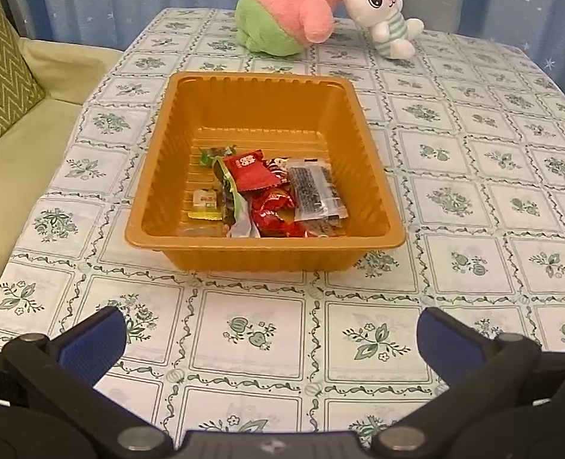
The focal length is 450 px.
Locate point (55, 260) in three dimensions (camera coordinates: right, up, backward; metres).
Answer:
(-0.208, -0.031, -0.371)

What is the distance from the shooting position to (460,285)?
38.8 centimetres

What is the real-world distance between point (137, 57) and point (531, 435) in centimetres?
72.7

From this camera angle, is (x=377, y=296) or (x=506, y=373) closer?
(x=506, y=373)

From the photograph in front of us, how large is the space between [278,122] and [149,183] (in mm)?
220

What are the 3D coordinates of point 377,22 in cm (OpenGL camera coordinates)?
(15.6, 33.2, -65.4)

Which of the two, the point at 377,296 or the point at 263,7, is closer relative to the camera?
the point at 377,296

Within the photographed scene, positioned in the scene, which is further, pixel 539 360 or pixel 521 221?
pixel 521 221

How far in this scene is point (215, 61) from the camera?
65.7 cm

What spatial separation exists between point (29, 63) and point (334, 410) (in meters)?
1.291

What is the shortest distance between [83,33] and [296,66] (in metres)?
0.932

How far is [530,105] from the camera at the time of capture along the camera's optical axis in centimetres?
64.6

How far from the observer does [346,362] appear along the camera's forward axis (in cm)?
33.1

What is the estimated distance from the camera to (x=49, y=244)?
382 millimetres

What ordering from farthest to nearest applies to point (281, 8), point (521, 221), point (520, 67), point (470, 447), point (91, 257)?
point (520, 67), point (281, 8), point (521, 221), point (91, 257), point (470, 447)

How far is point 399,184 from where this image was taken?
1.583ft

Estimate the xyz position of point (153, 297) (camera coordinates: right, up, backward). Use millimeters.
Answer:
(-106, -57, -357)

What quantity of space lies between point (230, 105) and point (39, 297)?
12.12 inches

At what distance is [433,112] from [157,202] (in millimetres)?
416

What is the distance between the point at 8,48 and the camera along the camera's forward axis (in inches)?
40.40

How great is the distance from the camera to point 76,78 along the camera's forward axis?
1.120 metres

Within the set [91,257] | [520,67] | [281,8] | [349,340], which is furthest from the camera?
[520,67]

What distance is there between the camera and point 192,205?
435mm
